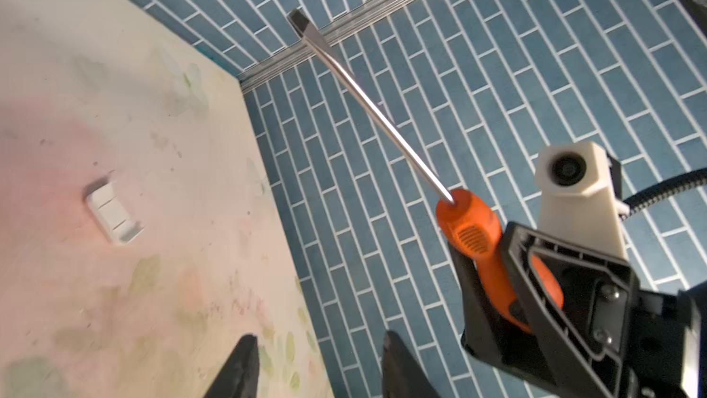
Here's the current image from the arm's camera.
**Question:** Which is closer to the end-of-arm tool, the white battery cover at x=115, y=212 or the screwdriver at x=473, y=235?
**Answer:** The screwdriver.

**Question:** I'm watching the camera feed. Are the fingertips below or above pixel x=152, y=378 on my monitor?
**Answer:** Above.

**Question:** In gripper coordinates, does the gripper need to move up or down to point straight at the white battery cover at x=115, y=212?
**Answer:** Down.

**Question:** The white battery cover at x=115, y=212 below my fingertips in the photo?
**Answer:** No.

